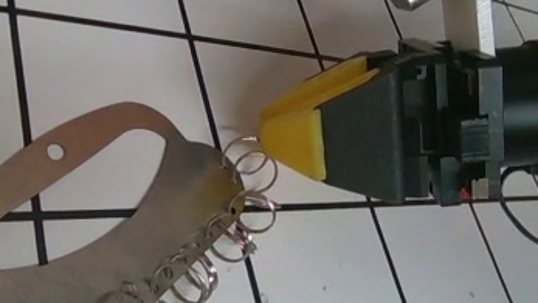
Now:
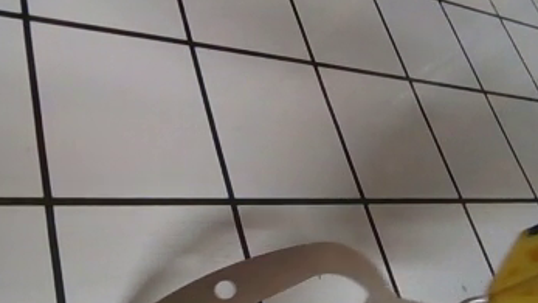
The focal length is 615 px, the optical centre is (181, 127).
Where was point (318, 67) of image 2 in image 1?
[323, 61]
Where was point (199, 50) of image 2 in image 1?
[198, 44]
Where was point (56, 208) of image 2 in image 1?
[46, 223]
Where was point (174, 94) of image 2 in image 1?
[172, 92]
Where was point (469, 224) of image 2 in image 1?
[476, 225]
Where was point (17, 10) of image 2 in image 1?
[3, 2]
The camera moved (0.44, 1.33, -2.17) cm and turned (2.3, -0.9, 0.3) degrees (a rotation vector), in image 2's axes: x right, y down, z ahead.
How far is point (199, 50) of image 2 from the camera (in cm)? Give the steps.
Match in image 1: (198, 44)
Lens distortion: small
With the camera's turn undone = (198, 44) rotated by (-2.3, 0.9, -0.3) degrees = (207, 69)
Shift in y = 69 - 50 = 19 px
Pixels from centre = 69 - 127 = -58 px
Depth = (focal length * move down - pixels from centre * move ahead) / shift = (615 * 1.33 - (-58) * (-2.17)) / 19 = (817.95 - 125.86) / 19 = 692.09 / 19 = 36.4 cm
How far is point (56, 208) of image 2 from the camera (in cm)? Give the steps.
Match in image 1: (46, 223)
Lens distortion: small
With the camera's turn undone = (46, 223) rotated by (-2.3, 0.9, -0.3) degrees = (56, 249)
Shift in y = 249 - 208 = 41 px
Pixels from centre = 249 - 127 = 122 px
Depth = (focal length * move down - pixels from centre * move ahead) / shift = (615 * 1.33 - 122 * (-2.17)) / 41 = (817.95 - (-264.74)) / 41 = 1082.69 / 41 = 26.4 cm
